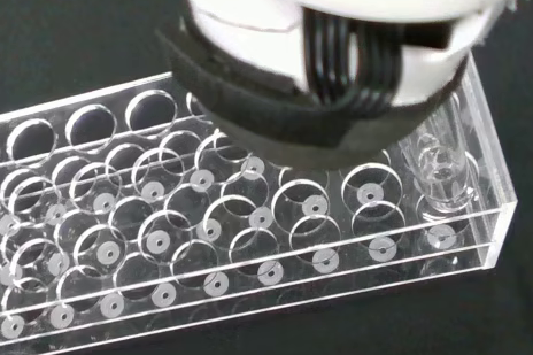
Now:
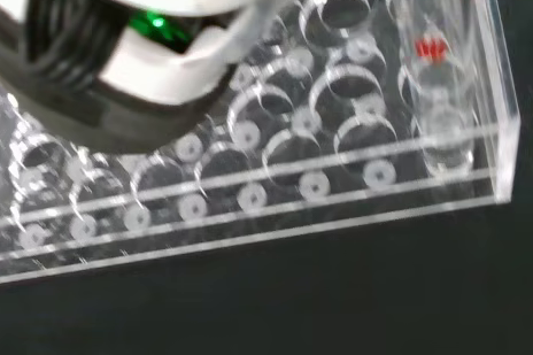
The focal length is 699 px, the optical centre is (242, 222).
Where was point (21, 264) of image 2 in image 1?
[45, 348]
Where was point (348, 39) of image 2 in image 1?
hidden
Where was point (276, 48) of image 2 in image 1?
hidden
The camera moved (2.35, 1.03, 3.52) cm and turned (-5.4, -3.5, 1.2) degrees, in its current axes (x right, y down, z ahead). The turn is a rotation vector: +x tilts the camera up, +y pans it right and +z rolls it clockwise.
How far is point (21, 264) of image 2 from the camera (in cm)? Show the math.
In image 1: (45, 348)
Lens distortion: small
With the camera's turn undone = (45, 348) rotated by (5.4, 3.5, -1.2) degrees = (94, 283)
Shift in x = 94 − 21 = 73 px
Pixels from centre = 94 − 242 = -148 px
Depth = (focal length × move right − pixels from centre × move ahead) / shift = (699 × 2.35 − (-148) × 3.52) / 73 = (1642.65 − (-520.96)) / 73 = 2163.61 / 73 = 29.6 cm
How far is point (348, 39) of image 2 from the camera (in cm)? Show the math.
In image 1: hidden, so can't triangulate
Estimated depth ≈ 26.4 cm
